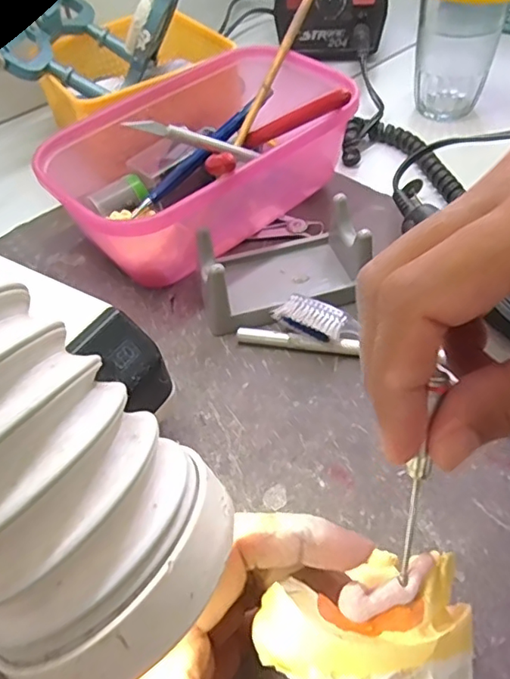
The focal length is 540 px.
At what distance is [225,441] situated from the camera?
259 mm

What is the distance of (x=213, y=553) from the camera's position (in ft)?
0.39

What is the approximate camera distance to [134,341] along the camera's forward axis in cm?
22.7

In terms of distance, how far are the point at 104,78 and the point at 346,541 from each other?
0.44 m

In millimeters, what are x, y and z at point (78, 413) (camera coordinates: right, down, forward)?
(-36, 15, 112)

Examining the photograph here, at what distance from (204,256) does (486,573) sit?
0.21 metres

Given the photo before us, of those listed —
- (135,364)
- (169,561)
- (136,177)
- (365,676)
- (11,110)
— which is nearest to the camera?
(169,561)

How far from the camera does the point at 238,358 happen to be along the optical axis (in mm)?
293

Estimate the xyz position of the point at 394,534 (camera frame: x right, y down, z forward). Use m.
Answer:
(0.058, 0.081, 0.225)

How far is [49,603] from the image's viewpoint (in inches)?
4.16

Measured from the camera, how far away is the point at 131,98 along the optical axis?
14.49 inches

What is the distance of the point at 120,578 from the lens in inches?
4.22

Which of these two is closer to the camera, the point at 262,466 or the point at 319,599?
the point at 319,599

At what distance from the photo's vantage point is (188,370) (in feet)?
0.95

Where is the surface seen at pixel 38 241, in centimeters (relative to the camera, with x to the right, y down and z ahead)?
(-14.7, -6.7, 37.1)

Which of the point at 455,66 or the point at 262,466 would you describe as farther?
the point at 455,66

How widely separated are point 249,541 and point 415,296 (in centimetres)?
8.1

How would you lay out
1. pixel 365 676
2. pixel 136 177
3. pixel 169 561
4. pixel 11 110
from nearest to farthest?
1. pixel 169 561
2. pixel 365 676
3. pixel 136 177
4. pixel 11 110

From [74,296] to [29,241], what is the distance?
0.16 m

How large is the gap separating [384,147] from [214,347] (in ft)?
0.78

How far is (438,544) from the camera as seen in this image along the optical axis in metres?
0.22

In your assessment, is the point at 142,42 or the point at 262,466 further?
the point at 142,42

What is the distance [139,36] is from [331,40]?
22.4cm
